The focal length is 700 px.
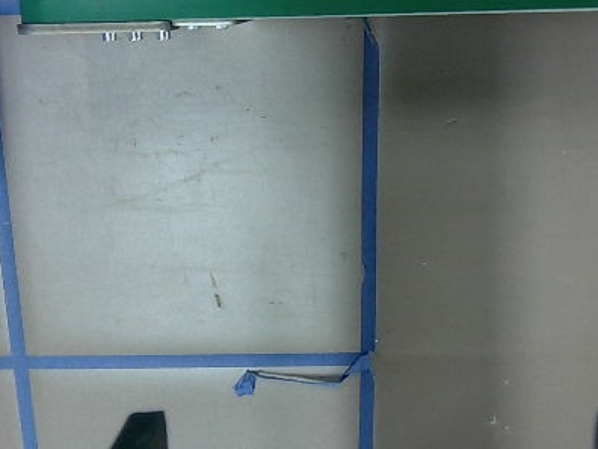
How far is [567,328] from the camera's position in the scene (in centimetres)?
48.0

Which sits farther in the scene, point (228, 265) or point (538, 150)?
point (228, 265)

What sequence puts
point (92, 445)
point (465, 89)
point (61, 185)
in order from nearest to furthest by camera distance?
point (465, 89) < point (61, 185) < point (92, 445)

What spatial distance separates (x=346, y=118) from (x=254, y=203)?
8.2 cm

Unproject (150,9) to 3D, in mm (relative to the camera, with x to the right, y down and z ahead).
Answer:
(-76, -109, 354)

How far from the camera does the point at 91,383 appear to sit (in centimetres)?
50.4

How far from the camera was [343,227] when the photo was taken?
1.520 ft

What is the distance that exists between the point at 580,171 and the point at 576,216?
0.101 ft

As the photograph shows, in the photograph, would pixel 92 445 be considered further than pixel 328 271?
Yes

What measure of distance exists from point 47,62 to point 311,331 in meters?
0.245

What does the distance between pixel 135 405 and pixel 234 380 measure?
0.073 m

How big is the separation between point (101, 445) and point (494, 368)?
0.929 feet

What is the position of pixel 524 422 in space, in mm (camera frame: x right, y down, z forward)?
(161, 141, 503)

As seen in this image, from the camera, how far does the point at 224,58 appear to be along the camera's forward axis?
17.02 inches

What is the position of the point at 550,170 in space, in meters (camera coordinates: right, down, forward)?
(0.163, -0.035, 0.447)

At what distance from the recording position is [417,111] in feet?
1.438

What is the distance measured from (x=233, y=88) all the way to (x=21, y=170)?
0.147 m

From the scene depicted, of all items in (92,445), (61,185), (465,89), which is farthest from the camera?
(92,445)

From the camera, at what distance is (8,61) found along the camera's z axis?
0.437 metres

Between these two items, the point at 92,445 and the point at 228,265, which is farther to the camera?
the point at 92,445

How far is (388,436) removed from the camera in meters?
0.509

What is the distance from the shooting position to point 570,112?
1.427 feet

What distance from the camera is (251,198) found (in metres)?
0.460
